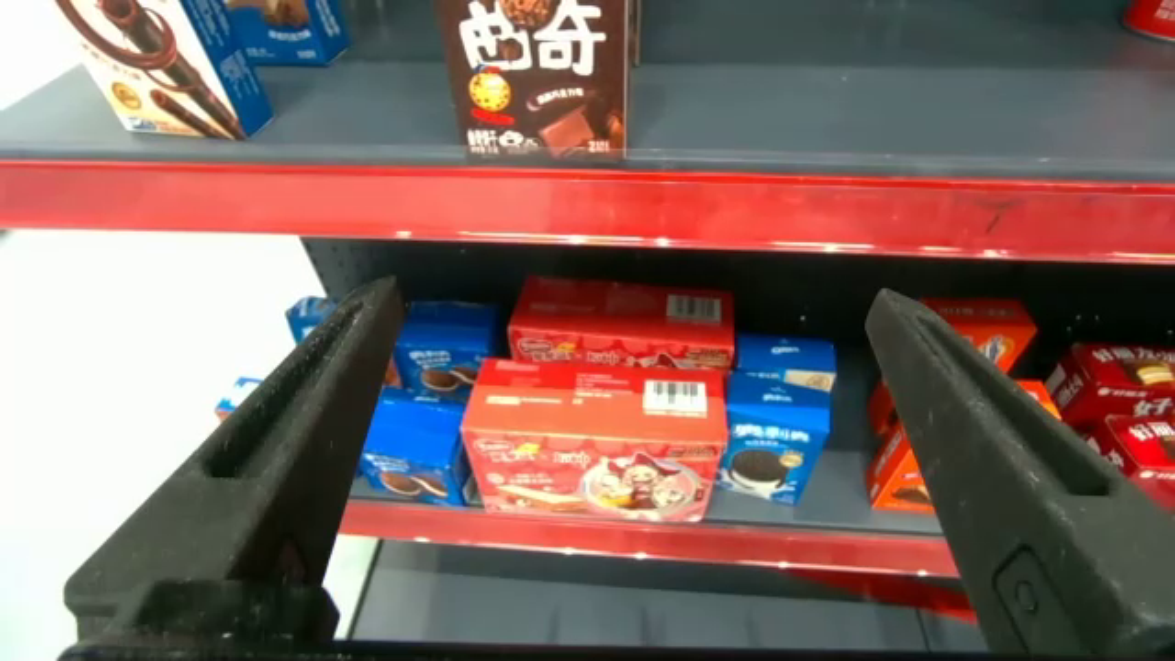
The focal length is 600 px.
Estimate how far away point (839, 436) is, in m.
0.707
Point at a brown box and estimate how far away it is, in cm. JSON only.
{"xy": [537, 52], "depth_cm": 29.0}
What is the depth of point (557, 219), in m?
0.339
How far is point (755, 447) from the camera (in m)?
0.597
